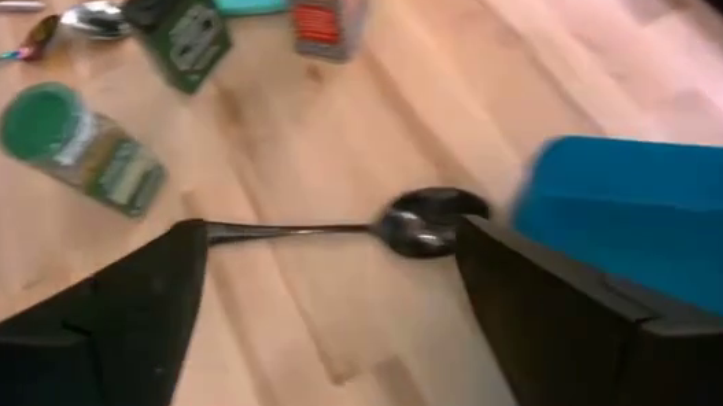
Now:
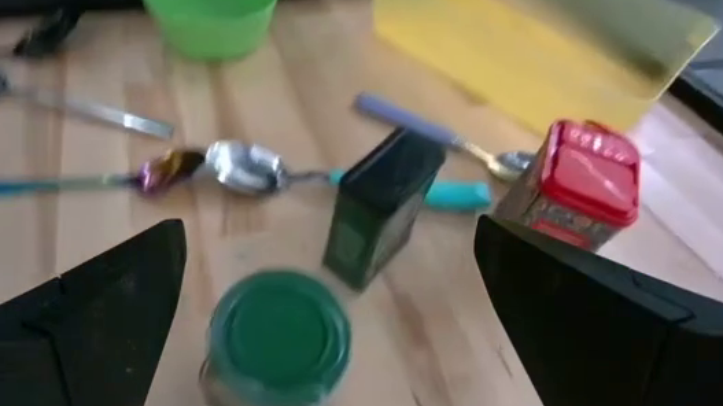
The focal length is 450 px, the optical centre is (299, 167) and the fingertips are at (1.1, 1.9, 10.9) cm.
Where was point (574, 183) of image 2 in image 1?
out of view
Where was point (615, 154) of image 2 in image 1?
out of view
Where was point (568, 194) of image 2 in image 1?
out of view
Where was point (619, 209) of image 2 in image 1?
out of view
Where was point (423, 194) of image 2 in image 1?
[208, 7]
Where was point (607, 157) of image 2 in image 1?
out of view
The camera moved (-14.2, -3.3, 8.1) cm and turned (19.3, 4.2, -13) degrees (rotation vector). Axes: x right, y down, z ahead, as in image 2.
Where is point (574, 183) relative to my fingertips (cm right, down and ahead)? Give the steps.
Same point in image 1: out of view, so can't triangulate
Estimated depth ≈ 22.8 cm
Right of the camera ≈ 14.1 cm
Down from the camera ≈ 0.8 cm
From the fingertips = (right, down, depth) - fingertips = (14.1, 0.8, 22.8) - (1.1, 1.9, 10.9) = (13.0, -1.1, 11.9) cm
Would closing now pinch that exact spot? no
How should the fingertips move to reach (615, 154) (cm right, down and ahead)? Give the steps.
Same point in image 1: out of view, so can't triangulate
Estimated depth ≈ 24.3 cm
Right of the camera ≈ 17.3 cm
Down from the camera ≈ -0.7 cm
From the fingertips = (right, down, depth) - fingertips = (17.3, -0.7, 24.3) - (1.1, 1.9, 10.9) = (16.2, -2.6, 13.4) cm
Would closing now pinch that exact spot? no
